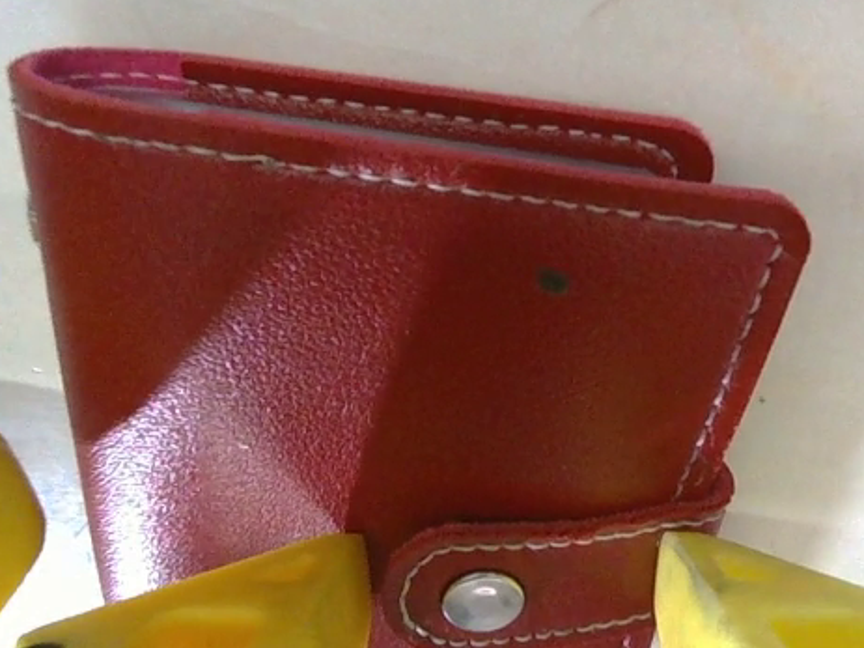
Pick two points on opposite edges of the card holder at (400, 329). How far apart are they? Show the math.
Real size ≈ 7.3 cm
Edges: (62, 376), (726, 466)
Size in pixels = √((726 - 62)² + (466 - 376)²) = 670 px
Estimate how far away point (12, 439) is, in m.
0.108
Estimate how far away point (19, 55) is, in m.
0.081
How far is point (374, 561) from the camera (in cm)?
8.9
